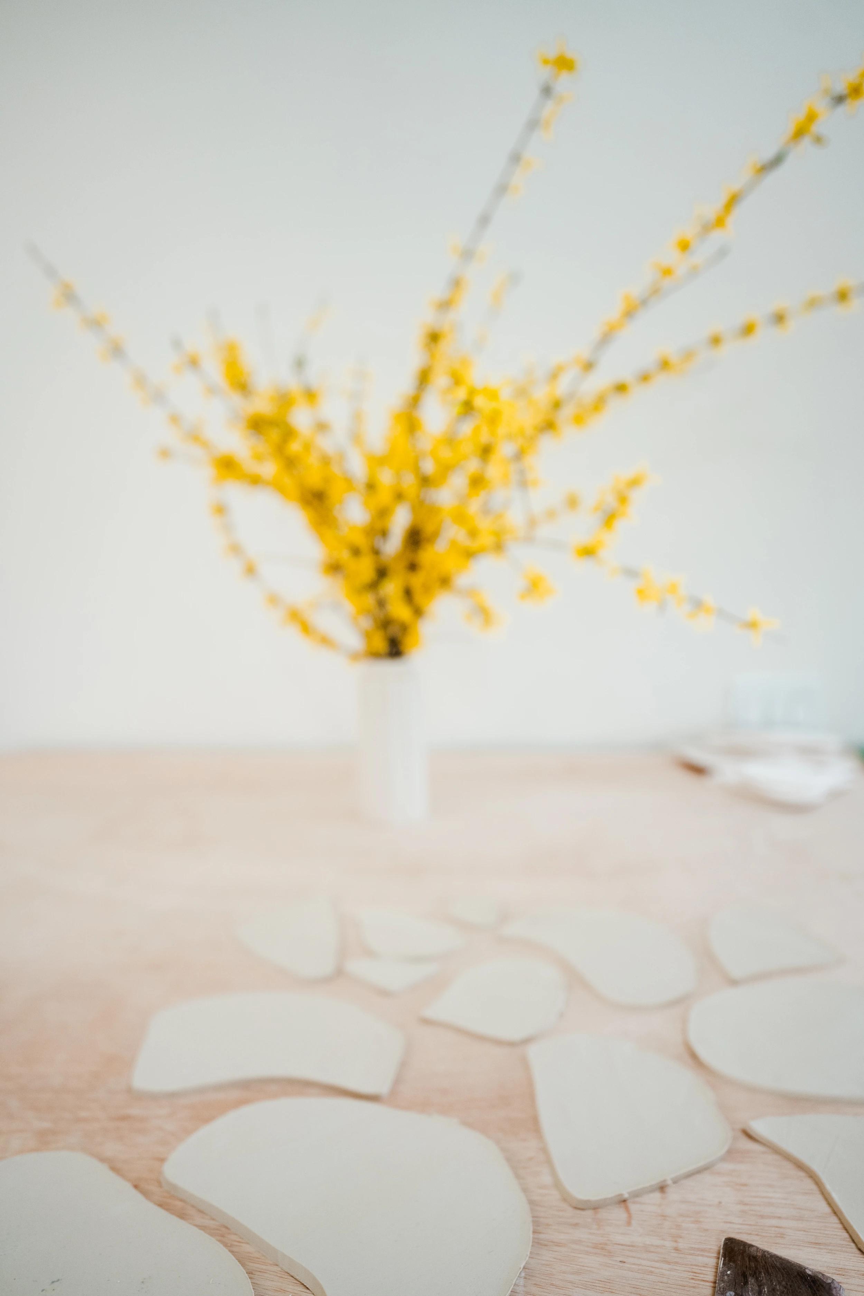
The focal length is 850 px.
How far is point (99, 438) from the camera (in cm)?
133.9
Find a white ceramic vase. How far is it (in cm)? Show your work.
Position in the image: (391, 741)
Opposite edges: (386, 657), (396, 822)
Span in the image = sqrt((396 - 386)^2 + (822 - 657)^2) = 165 px
True span: about 20.3 cm
Depth = focal length * true span / span in the image = 850 * 20.3 / 165 = 104.6 cm
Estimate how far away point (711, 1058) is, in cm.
62.0
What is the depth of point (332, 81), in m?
1.24
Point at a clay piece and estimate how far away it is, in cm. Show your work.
Position in the image: (267, 1043)
Opposite edges: (143, 1043), (404, 1043)
Span in the image = 404 - 143 = 261 px
True span: about 19.7 cm
Depth = focal length * true span / span in the image = 850 * 19.7 / 261 = 64.2 cm
